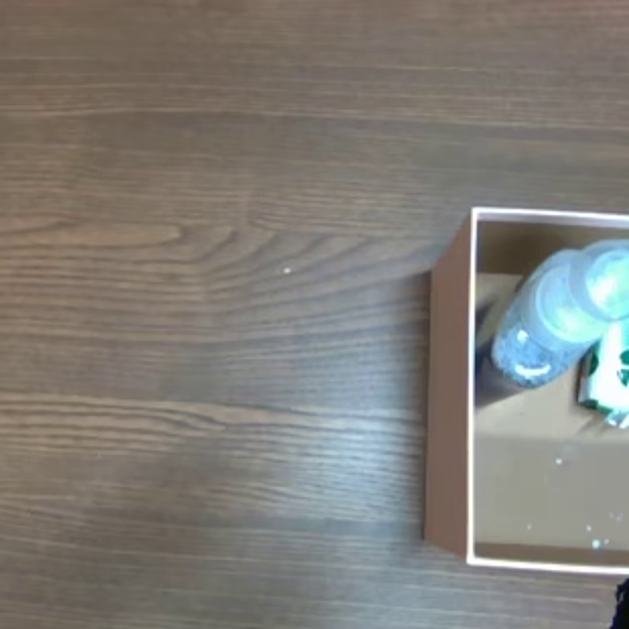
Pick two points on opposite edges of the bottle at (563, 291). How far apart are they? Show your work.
Actual span ≈ 4.5 cm
Edge pixels: (540, 264), (600, 336)
Span in pixels = √((600 - 540)² + (336 - 264)²) = 94 px
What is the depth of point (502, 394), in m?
0.425
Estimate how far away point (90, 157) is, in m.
0.468
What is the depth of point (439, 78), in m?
0.482
